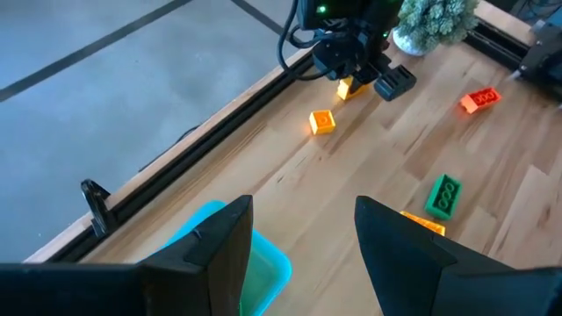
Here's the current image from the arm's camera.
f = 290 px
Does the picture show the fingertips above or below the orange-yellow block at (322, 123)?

Below

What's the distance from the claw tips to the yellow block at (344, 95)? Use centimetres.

43.6 centimetres

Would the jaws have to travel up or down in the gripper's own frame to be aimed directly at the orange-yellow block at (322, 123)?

Down

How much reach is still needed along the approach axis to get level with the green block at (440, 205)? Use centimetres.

27.5 centimetres

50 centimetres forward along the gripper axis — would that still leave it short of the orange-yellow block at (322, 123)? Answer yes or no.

No

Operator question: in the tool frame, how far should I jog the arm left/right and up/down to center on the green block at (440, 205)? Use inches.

Right: 8.7 inches; down: 5.9 inches

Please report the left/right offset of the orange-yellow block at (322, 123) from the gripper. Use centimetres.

Right: 5.3 centimetres

